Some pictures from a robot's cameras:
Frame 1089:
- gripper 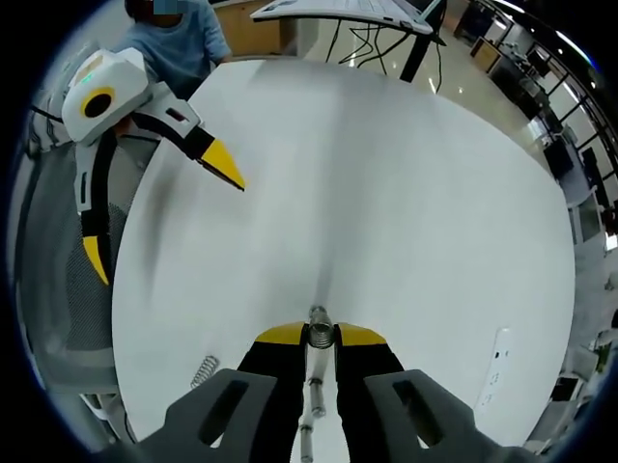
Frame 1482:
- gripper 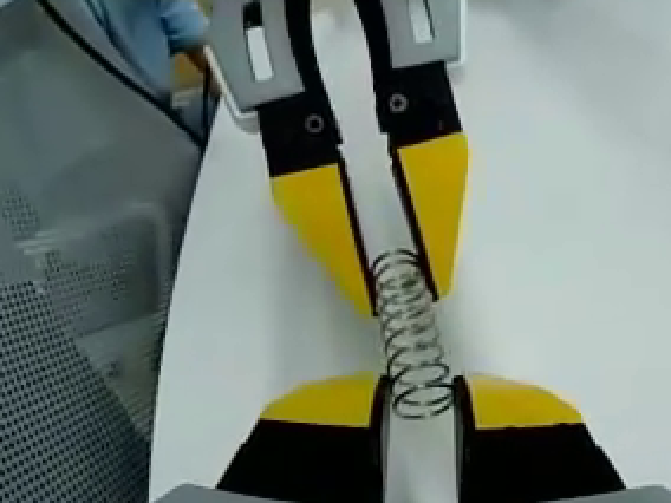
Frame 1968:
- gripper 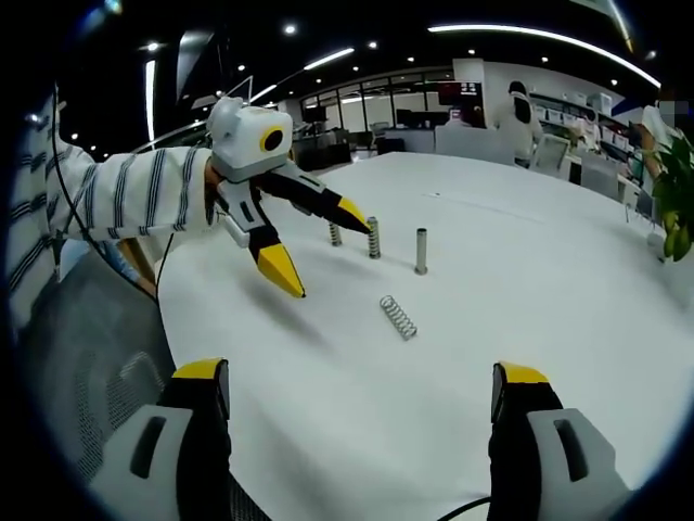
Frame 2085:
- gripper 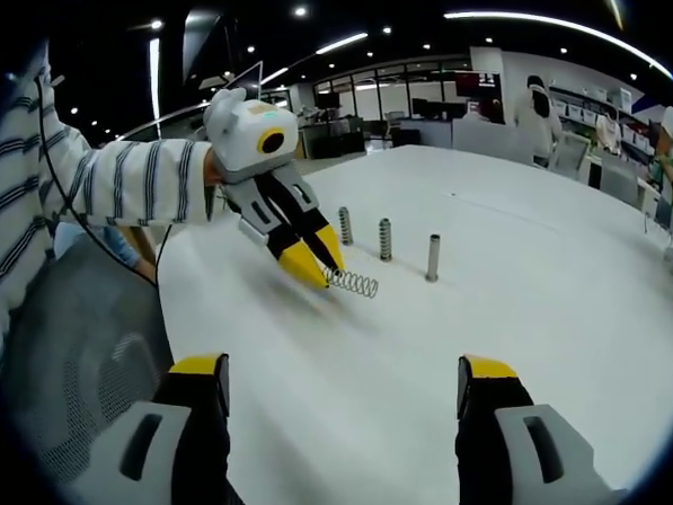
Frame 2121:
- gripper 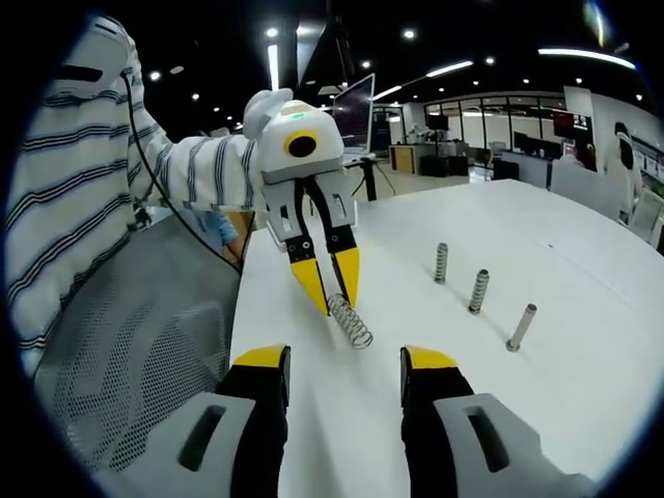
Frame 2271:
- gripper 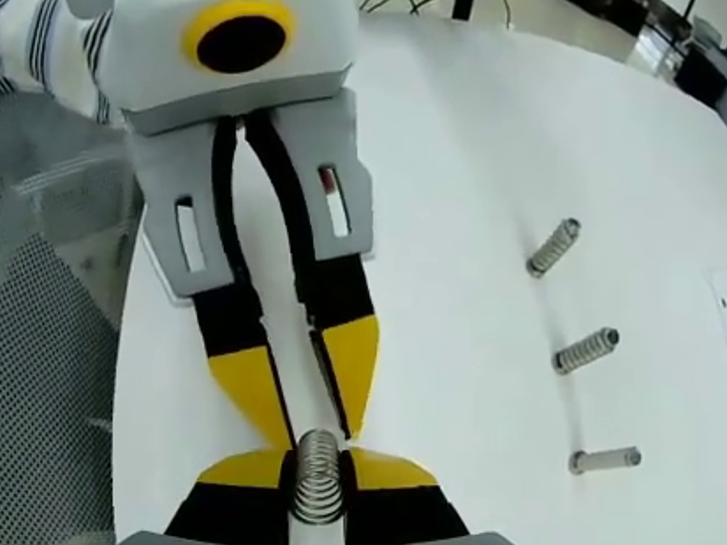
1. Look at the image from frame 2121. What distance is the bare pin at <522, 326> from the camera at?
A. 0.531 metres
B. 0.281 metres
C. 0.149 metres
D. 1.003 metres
C.
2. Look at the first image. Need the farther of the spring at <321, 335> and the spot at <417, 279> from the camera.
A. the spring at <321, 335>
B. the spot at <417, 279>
B.
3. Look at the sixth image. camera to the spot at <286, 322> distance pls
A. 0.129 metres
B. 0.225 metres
B.
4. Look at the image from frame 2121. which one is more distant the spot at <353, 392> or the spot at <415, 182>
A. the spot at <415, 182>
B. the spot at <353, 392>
A.
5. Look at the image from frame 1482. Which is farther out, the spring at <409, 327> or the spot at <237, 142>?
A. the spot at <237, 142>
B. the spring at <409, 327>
A.
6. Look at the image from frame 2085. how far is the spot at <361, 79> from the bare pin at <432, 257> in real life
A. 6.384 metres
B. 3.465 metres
A.
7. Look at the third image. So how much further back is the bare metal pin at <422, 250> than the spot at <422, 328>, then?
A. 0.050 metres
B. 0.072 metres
A.
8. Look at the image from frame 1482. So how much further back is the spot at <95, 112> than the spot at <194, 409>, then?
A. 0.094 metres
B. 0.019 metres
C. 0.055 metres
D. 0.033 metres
A.
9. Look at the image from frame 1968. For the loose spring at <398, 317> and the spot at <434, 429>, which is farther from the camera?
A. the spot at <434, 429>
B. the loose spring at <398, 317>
B.
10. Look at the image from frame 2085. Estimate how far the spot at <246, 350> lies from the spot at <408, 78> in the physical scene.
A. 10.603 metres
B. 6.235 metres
B.
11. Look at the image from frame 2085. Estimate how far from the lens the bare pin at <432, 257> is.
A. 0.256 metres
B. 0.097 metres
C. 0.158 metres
A.
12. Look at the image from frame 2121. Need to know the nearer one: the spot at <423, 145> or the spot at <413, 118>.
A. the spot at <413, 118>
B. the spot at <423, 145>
B.
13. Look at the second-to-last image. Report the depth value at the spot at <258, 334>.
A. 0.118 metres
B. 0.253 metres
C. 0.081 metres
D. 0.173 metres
B.
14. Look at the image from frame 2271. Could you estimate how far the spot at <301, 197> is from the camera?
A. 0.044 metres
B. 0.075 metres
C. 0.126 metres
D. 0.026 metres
C.
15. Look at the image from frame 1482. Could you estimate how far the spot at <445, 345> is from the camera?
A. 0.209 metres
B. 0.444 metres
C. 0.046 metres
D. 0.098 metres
A.
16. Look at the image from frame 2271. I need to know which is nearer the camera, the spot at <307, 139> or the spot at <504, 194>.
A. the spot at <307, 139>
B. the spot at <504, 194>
A.
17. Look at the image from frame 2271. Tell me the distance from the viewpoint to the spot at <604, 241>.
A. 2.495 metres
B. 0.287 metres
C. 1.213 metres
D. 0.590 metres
B.
